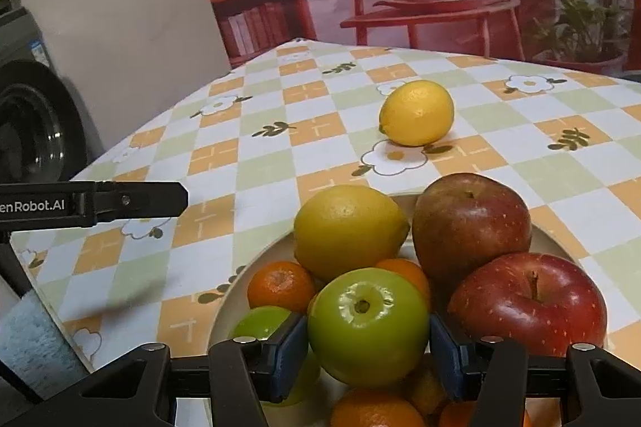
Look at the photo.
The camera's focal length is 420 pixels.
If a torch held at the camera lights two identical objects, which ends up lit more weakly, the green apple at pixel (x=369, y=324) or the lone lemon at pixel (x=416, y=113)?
the lone lemon
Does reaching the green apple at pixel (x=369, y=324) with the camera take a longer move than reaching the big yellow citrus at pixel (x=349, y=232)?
no
